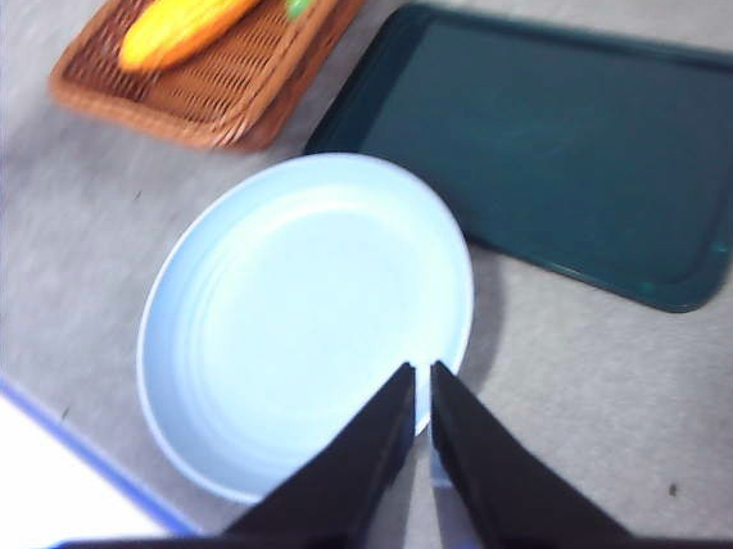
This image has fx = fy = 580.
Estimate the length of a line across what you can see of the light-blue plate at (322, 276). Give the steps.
Real size ~ 19.4 cm
Opposite edges: (139, 386), (466, 248)
Size in the image = sqrt((466 - 139)**2 + (386 - 248)**2) = 355 px
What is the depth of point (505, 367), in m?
0.299
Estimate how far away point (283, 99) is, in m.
0.391
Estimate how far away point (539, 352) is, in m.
0.298
